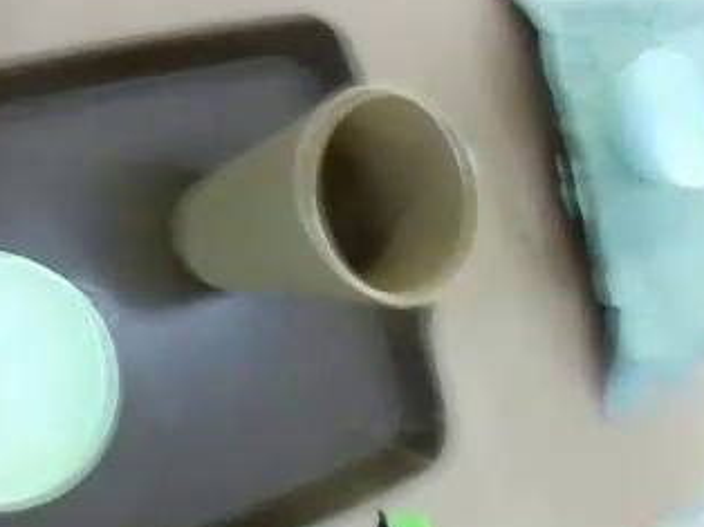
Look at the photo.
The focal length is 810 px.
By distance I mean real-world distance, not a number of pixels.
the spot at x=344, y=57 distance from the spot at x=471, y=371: 22.8 centimetres
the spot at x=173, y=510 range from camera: 43.0 centimetres
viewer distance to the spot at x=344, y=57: 49.1 centimetres
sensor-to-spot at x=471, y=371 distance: 55.8 centimetres
